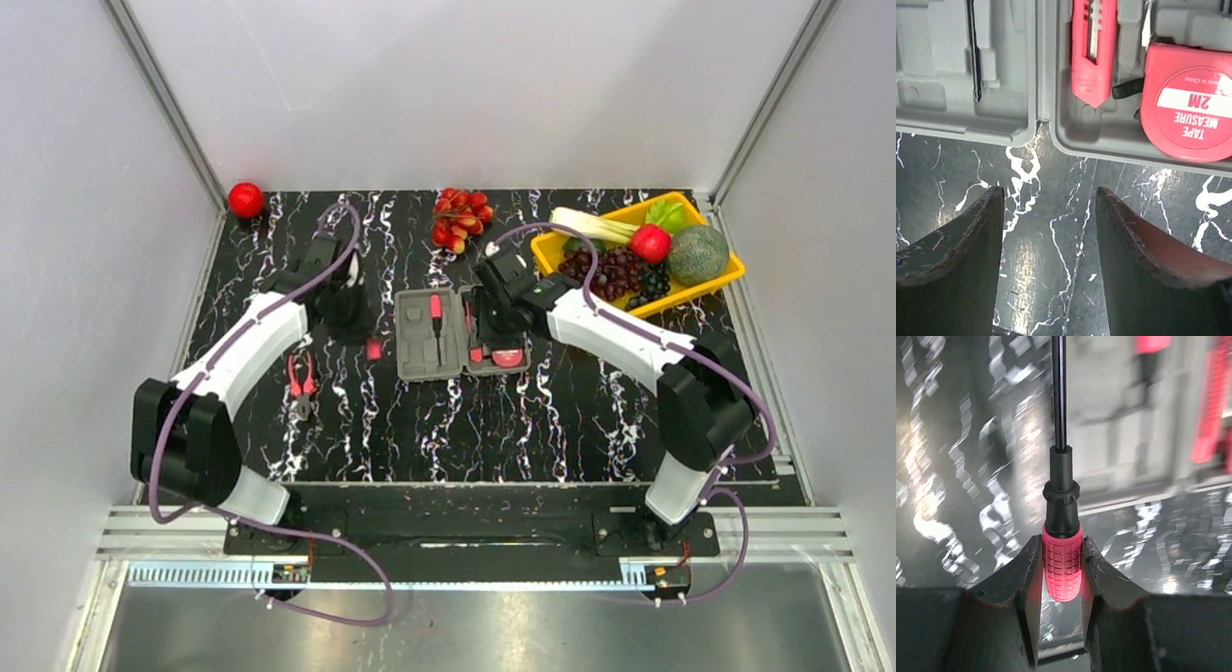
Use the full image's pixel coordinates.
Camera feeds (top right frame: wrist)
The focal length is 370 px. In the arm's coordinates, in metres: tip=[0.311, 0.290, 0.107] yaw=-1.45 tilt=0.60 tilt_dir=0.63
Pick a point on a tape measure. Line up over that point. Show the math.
Tape measure: at (1205, 105)
Going straight down, the gripper lands at: (1093, 141)
Error right in the image ≈ 0.058 m
Error up in the image ≈ 0.027 m
Image right, in the arm's axes = (cos(yaw), sin(yaw)) = (cos(-1.45), sin(-1.45)) = (0.121, -0.993)
Image up, in the arm's axes = (-sin(yaw), cos(yaw)) = (0.993, 0.121)
Move = error right · image right + error up · image up = 0.058 · (0.121, -0.993) + 0.027 · (0.993, 0.121) = (0.034, -0.054) m
Target = tip + move = (0.311, 0.290) + (0.034, -0.054) = (0.345, 0.236) m
Length of the move = √(0.034² + (-0.054)²) = 0.064 m
Lined up before moving (within 0.02 m)? 0.064 ≥ 0.02, so no
